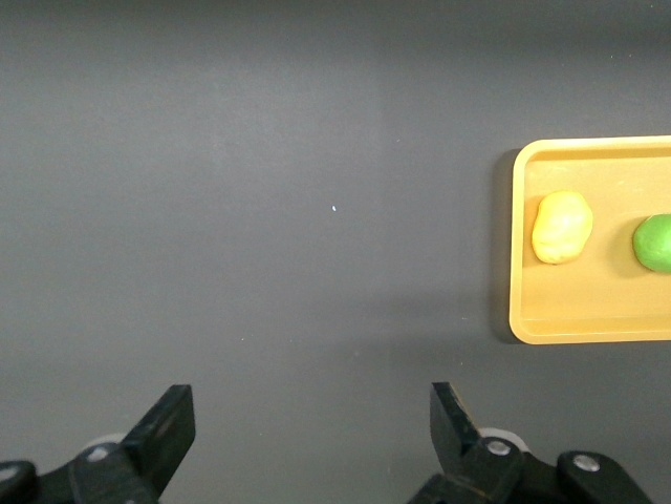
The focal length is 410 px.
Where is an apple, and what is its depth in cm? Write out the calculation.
Position in the image: (655, 242)
Edges: (651, 216), (651, 270)
Apparent span = 270 - 216 = 54 px
Physical span ≈ 6.9 cm
Depth = focal length * physical span / apparent span = 410 * 6.9 / 54 = 52.4 cm
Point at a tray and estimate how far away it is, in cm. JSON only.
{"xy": [524, 263], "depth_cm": 54.5}
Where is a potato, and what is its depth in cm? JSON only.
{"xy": [562, 227], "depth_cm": 49.1}
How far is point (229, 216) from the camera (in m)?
0.541
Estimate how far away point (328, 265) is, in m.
0.550
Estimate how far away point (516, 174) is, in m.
0.502
